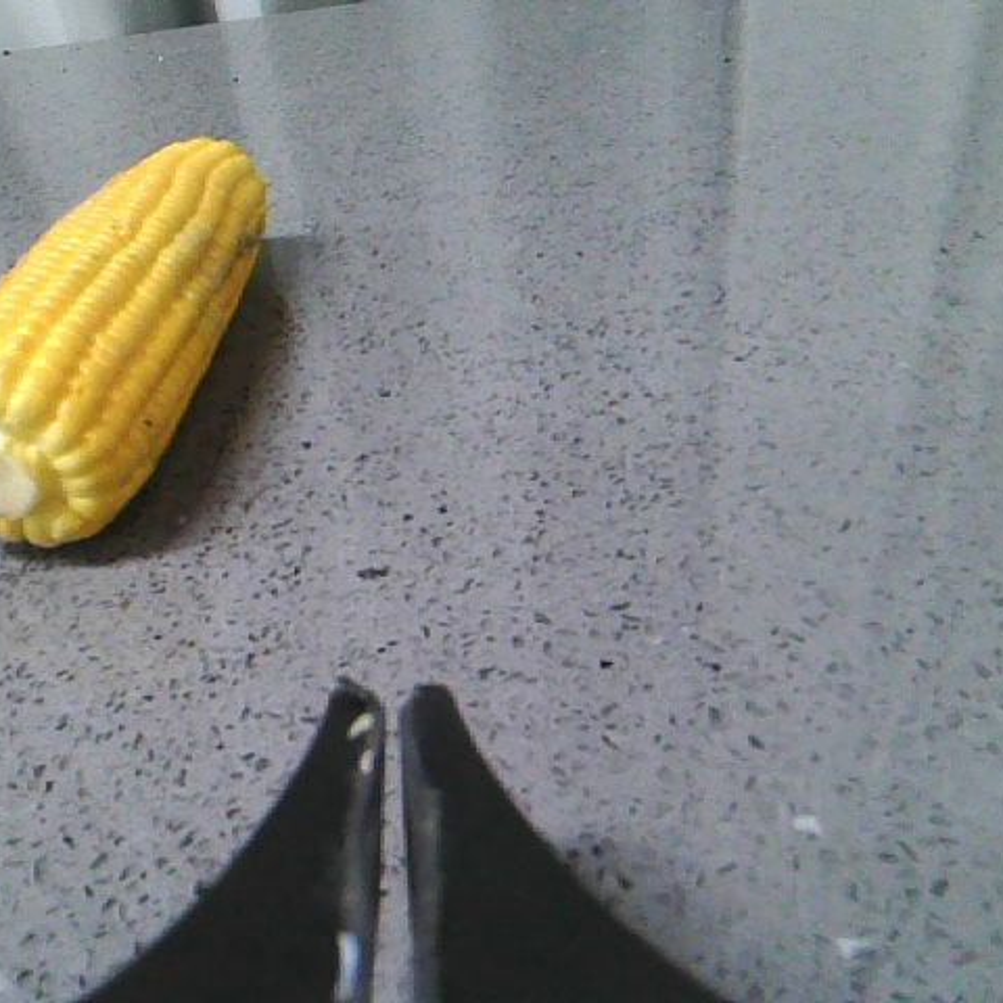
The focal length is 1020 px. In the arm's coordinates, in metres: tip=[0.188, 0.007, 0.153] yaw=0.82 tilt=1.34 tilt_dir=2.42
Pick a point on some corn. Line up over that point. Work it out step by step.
Corn: at (53, 395)
Spot straight below the gripper: (432, 958)
Error right in the image ≈ -0.064 m
Error up in the image ≈ 0.095 m
Image right, in the arm's axes = (cos(yaw), sin(yaw)) = (cos(0.82), sin(0.82)) = (0.682, 0.731)
Image up, in the arm's axes = (-sin(yaw), cos(yaw)) = (-0.731, 0.682)
Move = error right * image right + error up * image up = -0.064 * (0.682, 0.731) + 0.095 * (-0.731, 0.682) = (-0.113, 0.018) m
Goal = tip + move = (0.188, 0.007) + (-0.113, 0.018) = (0.075, 0.025) m
Distance to move = sqrt((-0.113)^2 + 0.018^2) = 0.114 m
Already lined up (within 0.02 m)? 0.114 >= 0.02, so no
